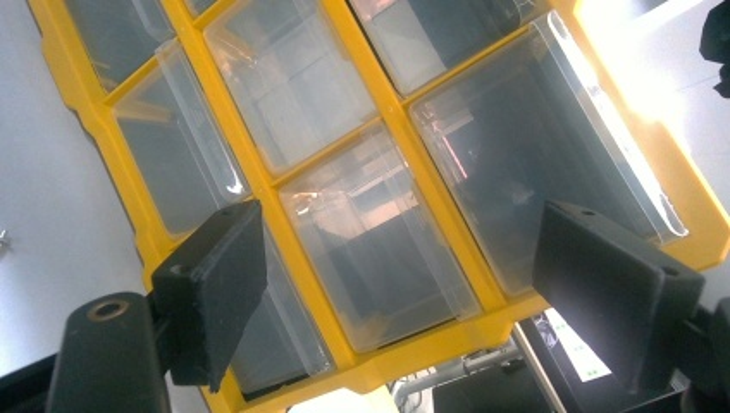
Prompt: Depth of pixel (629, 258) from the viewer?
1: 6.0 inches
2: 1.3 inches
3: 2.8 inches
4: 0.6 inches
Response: 3

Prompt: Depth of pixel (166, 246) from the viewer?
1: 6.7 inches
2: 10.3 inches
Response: 2

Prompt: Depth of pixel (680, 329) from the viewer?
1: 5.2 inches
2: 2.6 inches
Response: 2

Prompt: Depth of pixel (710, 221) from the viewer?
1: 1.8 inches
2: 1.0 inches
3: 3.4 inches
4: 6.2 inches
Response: 4

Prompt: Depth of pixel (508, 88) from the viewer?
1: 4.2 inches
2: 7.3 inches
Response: 2

